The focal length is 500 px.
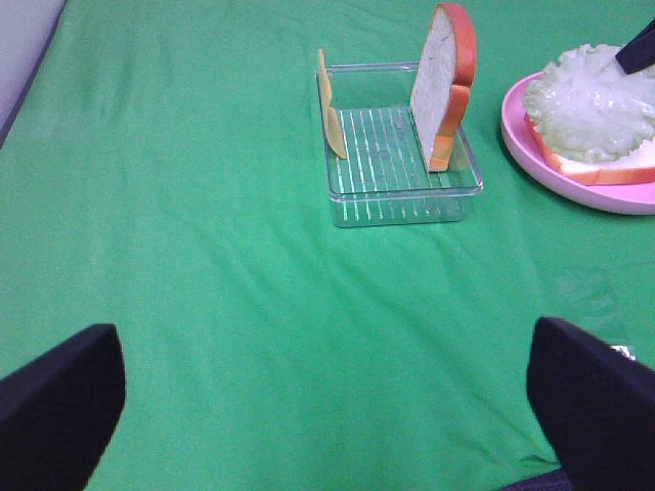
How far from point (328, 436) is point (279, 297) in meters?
0.12

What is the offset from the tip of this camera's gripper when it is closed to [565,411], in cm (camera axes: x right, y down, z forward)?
(5.0, 0.8, -1.5)

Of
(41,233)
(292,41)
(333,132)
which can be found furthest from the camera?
(292,41)

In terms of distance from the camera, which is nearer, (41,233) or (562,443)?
(562,443)

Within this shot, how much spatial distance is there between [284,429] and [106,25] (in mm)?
580

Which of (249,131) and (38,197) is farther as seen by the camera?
(249,131)

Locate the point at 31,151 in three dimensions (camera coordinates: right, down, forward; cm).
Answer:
(-29.9, -7.2, 51.7)

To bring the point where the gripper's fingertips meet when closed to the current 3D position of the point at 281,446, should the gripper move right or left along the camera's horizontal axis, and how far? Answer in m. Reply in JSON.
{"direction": "left", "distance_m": 0.029}

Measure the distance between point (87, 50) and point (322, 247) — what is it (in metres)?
0.42

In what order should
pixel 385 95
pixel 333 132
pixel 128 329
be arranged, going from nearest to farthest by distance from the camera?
pixel 128 329, pixel 333 132, pixel 385 95

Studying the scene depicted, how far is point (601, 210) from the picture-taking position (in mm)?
478

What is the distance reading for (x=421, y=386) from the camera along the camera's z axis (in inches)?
14.47

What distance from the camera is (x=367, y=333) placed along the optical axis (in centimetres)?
39.3

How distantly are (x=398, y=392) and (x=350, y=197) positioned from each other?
6.48 inches

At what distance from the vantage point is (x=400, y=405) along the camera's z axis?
1.176 ft

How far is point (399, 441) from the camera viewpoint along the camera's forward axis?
343 mm

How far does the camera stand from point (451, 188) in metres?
0.44

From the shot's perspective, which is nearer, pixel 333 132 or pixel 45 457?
pixel 45 457

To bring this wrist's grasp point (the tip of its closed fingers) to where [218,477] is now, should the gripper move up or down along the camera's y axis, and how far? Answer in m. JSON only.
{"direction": "down", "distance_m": 0.132}

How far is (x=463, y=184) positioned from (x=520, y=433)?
0.23m

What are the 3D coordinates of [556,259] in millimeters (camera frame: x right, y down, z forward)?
(200, 32, 441)

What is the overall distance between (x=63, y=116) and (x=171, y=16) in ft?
0.74

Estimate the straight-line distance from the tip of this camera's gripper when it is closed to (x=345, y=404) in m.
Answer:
0.26

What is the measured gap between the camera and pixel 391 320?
40.1 cm

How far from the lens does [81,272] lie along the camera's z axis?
1.396 ft

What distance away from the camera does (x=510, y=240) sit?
0.45m

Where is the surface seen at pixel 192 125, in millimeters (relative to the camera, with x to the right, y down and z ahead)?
(-144, -106, 548)
